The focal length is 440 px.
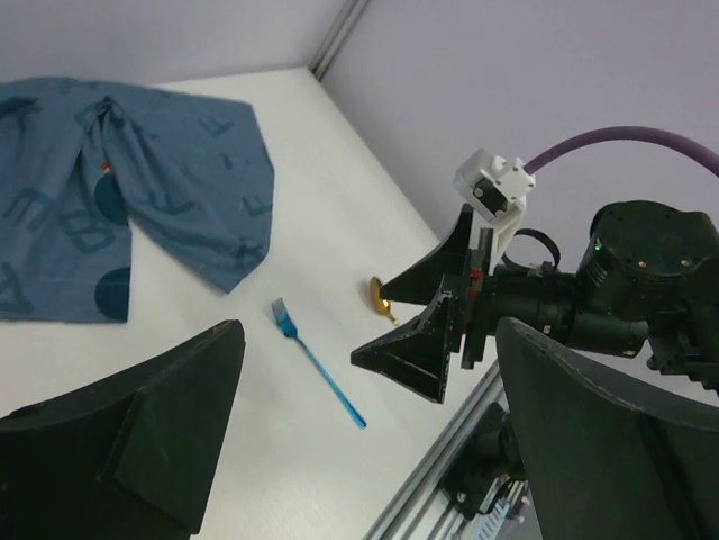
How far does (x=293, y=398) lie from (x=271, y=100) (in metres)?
0.551

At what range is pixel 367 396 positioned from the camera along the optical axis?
0.636 m

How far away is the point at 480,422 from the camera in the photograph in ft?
2.327

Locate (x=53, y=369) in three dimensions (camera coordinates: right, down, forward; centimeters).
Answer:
(-31.7, 10.0, 44.1)

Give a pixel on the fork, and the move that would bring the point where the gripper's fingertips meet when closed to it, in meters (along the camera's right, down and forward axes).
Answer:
(318, 362), offset (-0.066, 0.109, 0.465)

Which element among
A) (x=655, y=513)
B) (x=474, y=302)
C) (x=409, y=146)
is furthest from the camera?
(x=409, y=146)

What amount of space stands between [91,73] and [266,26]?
0.297 m

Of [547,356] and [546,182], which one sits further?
[546,182]

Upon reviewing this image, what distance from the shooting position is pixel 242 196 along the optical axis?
26.54 inches

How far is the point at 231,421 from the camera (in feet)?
1.691

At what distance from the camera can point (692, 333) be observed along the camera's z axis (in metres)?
0.287

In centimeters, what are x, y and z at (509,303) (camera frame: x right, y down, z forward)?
(10.4, 2.3, 31.5)

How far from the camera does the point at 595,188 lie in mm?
738

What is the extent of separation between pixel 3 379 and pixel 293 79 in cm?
71.1

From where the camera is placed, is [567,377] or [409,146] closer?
[567,377]

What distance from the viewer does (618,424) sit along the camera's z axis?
0.075m

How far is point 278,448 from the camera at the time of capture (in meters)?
0.530

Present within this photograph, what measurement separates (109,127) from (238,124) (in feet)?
0.779
